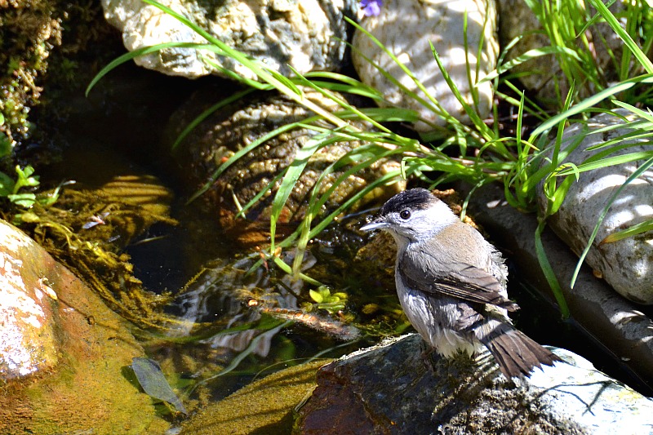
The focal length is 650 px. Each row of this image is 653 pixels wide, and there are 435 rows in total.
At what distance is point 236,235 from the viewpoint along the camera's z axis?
4457mm

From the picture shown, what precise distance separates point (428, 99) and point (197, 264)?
197 cm

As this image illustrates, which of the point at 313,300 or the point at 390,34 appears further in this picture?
the point at 390,34

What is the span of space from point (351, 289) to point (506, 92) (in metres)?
2.14

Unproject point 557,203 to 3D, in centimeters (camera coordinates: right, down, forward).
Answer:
(125, -7, 349)

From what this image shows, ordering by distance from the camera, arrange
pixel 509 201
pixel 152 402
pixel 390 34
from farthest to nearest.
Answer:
pixel 390 34 → pixel 509 201 → pixel 152 402

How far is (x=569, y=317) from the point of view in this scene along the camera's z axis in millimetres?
3646

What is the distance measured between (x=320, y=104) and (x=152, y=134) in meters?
1.45

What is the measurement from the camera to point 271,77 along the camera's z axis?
140 inches

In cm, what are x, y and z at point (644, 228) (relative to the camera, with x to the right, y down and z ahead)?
(152, 5, 309)

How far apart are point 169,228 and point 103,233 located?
1.44 feet

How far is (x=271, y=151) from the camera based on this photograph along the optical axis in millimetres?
4633

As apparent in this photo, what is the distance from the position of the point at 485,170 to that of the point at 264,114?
64.8 inches

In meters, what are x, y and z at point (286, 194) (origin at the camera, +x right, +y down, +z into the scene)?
(-0.23, -0.13, 3.74)

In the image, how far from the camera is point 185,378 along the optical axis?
11.3ft

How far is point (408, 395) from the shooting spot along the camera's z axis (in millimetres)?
2758

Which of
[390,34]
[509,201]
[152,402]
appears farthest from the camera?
[390,34]

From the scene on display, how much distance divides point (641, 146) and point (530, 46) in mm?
1668

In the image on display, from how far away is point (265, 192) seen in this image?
4.25 meters

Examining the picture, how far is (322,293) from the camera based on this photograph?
3.95 metres

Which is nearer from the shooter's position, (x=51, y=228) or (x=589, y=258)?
(x=589, y=258)

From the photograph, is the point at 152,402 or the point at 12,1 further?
the point at 12,1

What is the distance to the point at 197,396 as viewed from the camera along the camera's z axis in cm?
331
